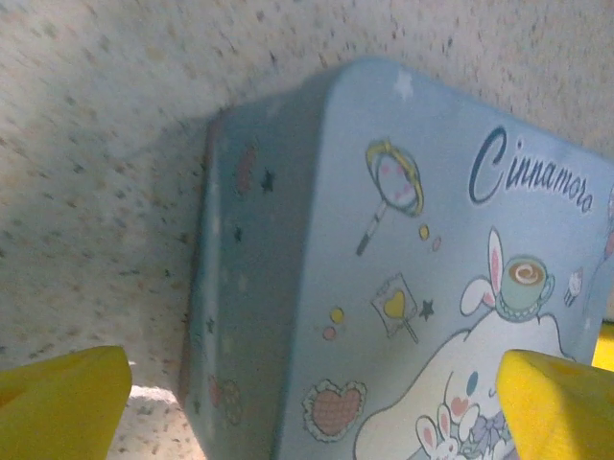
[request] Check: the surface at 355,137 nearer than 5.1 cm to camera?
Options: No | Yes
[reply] No
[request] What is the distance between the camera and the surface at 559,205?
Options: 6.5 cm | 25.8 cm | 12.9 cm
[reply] 12.9 cm
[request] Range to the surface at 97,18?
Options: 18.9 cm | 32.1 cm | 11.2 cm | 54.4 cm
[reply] 11.2 cm
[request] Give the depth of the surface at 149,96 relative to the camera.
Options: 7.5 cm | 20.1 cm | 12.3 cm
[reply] 12.3 cm
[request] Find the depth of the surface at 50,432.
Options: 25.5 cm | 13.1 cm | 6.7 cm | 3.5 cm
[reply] 6.7 cm
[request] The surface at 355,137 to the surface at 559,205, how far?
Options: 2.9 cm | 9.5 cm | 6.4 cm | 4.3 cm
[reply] 9.5 cm
